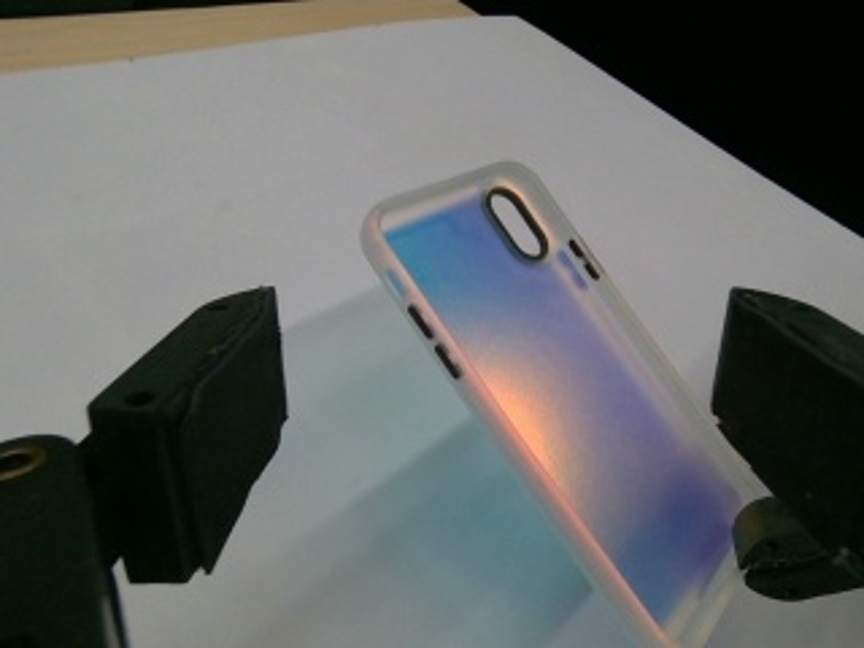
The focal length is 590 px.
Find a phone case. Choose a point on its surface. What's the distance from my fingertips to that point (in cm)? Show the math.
Where the fingertips would meet: pixel (513, 363), depth: about 11.4 cm
Phone case: pixel (562, 373), depth: about 18.3 cm
Ahead = object depth - fingertip depth = 18.3 - 11.4 = 6.9 cm
Right of the fingertips: about 2.1 cm
Down from the fingertips: about 0.8 cm
Total distance = sqrt(ahead^2 + right^2 + down^2) = sqrt(6.9^2 + 2.1^2 + 0.8^2) = 7.3 cm
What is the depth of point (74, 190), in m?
0.274
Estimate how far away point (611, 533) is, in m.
0.163
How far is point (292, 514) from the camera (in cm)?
20.5
